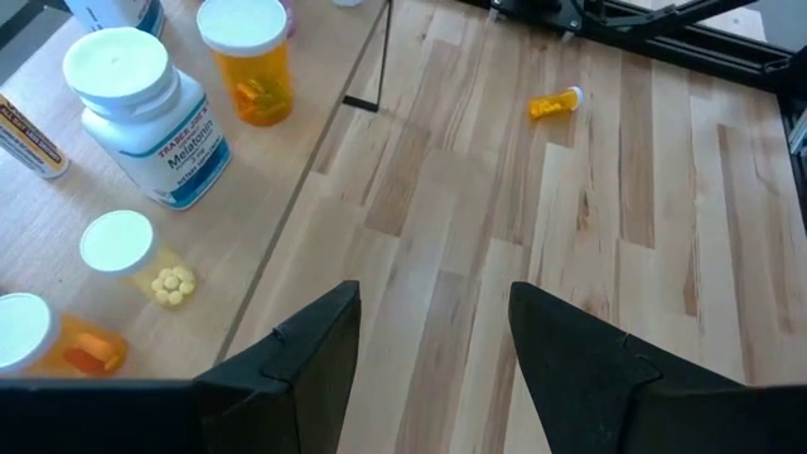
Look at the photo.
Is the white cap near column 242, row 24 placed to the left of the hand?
yes
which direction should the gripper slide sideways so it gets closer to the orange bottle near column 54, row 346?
left
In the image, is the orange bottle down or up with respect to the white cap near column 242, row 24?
down
